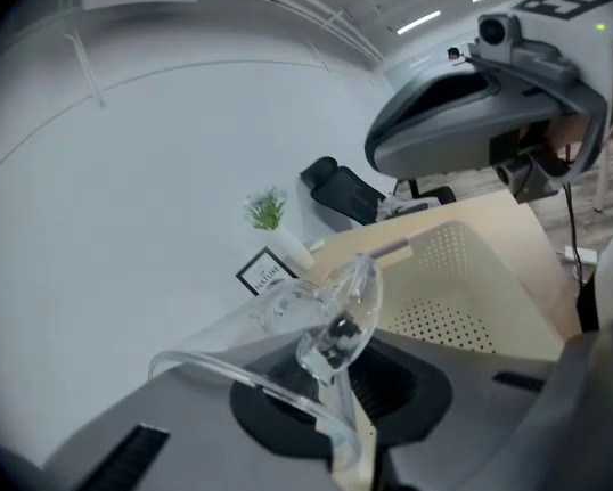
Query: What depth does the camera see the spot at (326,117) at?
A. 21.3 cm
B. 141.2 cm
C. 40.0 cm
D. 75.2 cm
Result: B
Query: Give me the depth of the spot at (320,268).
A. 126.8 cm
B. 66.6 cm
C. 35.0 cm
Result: B
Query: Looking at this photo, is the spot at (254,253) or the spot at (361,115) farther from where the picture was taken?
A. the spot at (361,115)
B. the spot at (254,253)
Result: A
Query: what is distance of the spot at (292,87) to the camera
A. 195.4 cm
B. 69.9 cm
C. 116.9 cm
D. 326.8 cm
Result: C
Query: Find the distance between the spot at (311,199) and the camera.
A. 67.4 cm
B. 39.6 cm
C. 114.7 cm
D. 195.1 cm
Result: C
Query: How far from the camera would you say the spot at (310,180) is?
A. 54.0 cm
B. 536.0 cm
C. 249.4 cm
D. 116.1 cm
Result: D
